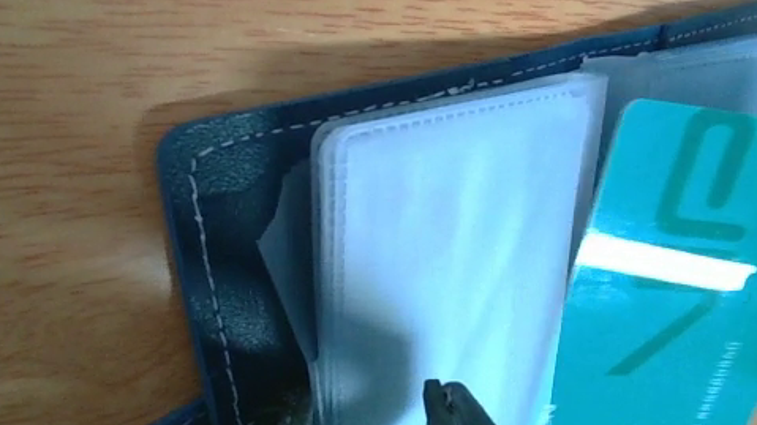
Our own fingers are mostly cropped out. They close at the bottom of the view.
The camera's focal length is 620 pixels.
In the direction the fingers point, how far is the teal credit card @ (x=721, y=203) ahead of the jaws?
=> 3.1 centimetres in the pointing direction.
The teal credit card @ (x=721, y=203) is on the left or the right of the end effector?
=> I'm going with right.
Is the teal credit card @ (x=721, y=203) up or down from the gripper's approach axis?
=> It's up in the gripper's frame.
